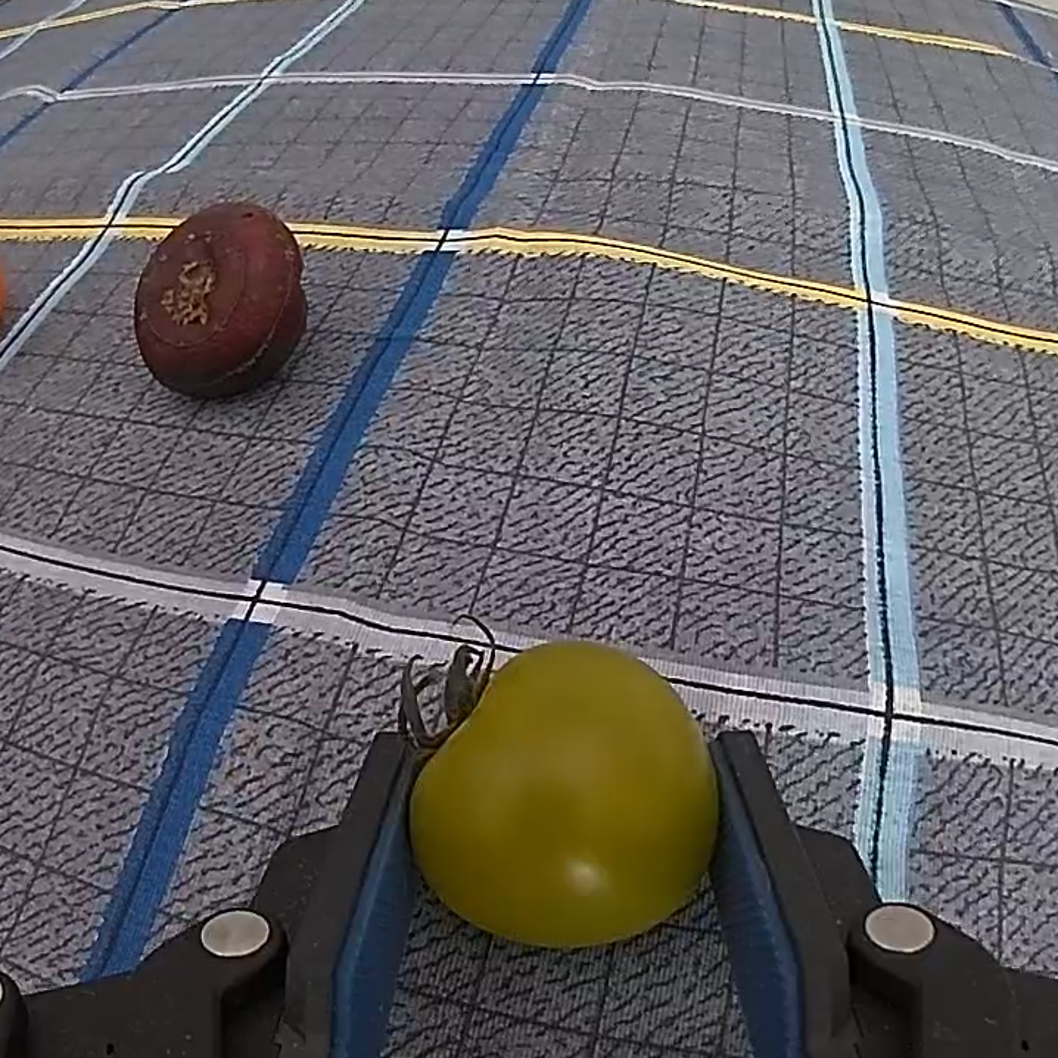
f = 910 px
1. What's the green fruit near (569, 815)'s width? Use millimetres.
About 33 mm
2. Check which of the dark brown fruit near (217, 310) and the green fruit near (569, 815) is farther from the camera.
The dark brown fruit
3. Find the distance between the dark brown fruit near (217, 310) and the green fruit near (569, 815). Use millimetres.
About 124 mm
